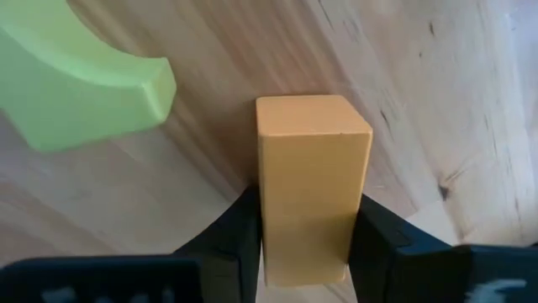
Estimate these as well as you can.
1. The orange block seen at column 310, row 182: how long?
6.6 cm
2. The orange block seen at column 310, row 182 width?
2.9 cm
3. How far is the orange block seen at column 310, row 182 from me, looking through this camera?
7.5 cm
